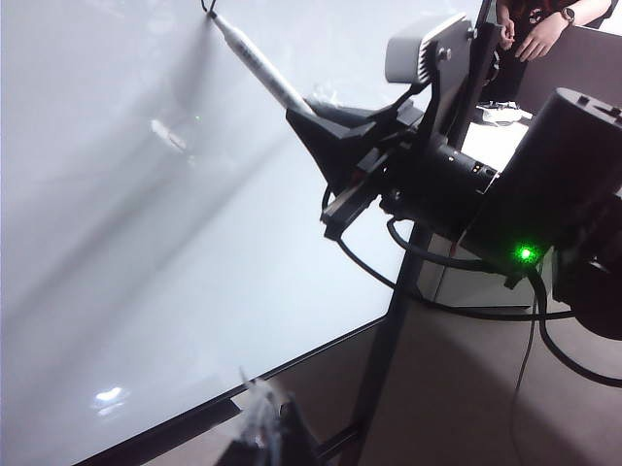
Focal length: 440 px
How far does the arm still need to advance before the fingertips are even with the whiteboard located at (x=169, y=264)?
about 0.306 metres
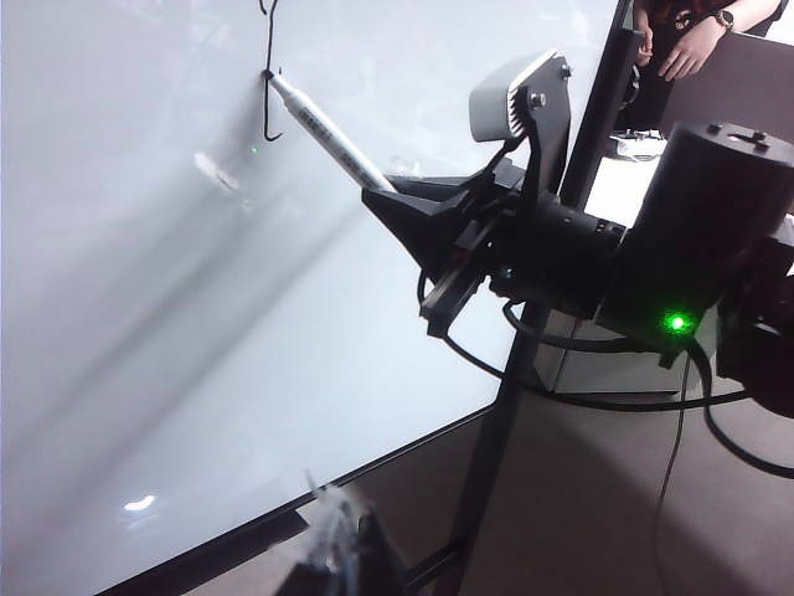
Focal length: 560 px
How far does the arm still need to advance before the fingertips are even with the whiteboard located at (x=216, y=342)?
about 0.306 metres
